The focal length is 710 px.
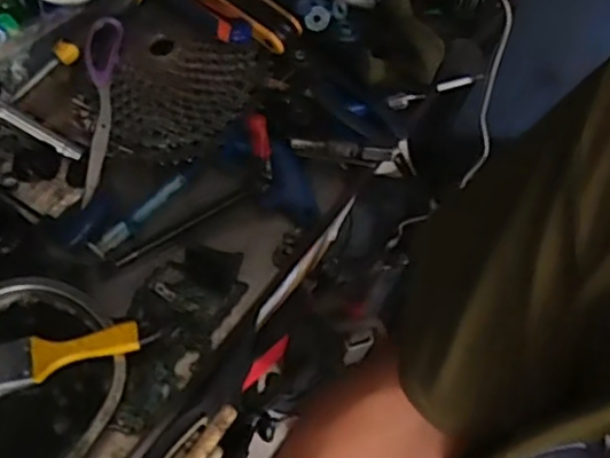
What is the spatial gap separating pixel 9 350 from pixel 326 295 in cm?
94.3

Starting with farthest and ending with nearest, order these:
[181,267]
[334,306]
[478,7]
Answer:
1. [334,306]
2. [478,7]
3. [181,267]

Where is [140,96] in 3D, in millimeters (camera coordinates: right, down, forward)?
(-156, -125, 655)

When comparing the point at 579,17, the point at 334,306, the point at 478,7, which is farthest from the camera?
the point at 334,306

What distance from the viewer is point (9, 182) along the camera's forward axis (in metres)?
0.639

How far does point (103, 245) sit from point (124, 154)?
0.095 metres

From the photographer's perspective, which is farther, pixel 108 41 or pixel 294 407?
pixel 294 407

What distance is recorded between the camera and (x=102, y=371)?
561mm

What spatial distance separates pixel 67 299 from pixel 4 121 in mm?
197

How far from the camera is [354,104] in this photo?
27.31 inches

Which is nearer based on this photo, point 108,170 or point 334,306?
point 108,170

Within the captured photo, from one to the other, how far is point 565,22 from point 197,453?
2.513ft

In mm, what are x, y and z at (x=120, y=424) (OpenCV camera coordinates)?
(-143, 150, 551)

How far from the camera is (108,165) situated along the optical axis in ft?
2.139

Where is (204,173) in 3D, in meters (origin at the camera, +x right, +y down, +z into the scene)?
(-0.095, -0.052, 0.659)

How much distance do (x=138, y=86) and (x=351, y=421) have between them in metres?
0.384

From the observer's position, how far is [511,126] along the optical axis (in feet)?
3.935

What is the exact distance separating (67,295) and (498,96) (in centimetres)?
82.8

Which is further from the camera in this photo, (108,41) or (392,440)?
(108,41)

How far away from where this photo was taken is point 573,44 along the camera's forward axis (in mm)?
1047

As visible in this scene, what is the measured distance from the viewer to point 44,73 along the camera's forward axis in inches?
26.27

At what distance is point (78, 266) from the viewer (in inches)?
23.47

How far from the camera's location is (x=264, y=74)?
0.684m
